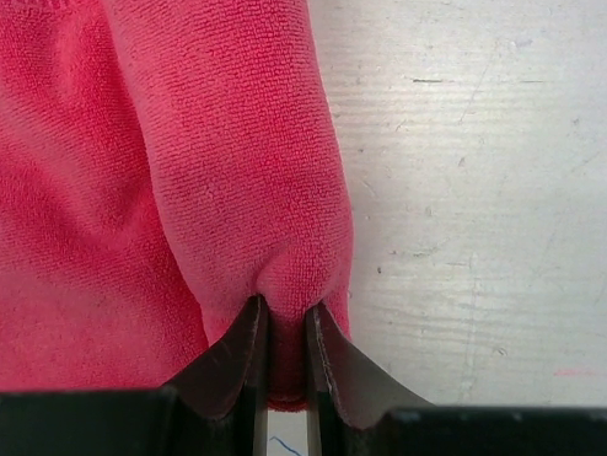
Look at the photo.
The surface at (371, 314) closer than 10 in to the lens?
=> Yes.
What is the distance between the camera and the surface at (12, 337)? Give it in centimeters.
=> 16.3 cm.
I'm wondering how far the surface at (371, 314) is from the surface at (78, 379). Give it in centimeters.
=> 10.6 cm.
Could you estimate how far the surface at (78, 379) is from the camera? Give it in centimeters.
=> 16.4 cm.
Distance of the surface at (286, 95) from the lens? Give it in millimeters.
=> 131 mm.
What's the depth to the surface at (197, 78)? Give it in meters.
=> 0.130 m.
